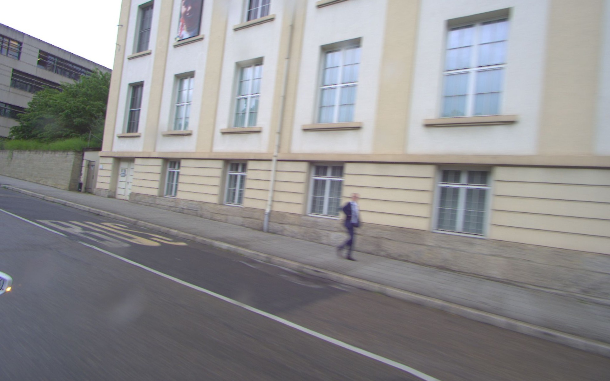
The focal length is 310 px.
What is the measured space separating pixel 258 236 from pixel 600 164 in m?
9.58

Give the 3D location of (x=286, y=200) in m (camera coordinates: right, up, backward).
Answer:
(-0.77, -0.07, -12.15)

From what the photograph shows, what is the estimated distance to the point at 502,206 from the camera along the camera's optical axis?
8.43 m

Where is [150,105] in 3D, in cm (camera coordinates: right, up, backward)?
(-873, 504, -1759)

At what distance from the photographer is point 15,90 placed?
41.3 metres

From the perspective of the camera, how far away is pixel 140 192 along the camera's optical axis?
17.4 metres

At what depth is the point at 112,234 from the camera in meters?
8.49

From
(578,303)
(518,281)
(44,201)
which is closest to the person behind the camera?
(578,303)

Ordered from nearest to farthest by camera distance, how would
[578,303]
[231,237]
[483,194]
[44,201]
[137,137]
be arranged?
[578,303], [483,194], [231,237], [44,201], [137,137]

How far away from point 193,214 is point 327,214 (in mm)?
6926

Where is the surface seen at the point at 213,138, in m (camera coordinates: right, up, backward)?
(-4.37, 2.74, -14.74)

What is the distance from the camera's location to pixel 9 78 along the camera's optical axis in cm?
4064

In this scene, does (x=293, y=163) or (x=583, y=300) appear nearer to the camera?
(x=583, y=300)

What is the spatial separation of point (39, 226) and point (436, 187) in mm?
10998

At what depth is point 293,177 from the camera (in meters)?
12.1

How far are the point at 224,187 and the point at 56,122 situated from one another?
995 inches

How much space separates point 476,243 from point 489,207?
42.3 inches

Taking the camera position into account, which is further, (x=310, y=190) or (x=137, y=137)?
(x=137, y=137)

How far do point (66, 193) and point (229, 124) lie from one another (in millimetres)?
12388

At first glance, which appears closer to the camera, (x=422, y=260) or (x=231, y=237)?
(x=422, y=260)

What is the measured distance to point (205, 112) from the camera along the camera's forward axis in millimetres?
15105

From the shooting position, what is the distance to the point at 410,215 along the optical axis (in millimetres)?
9697

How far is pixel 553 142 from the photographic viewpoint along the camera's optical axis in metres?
8.01
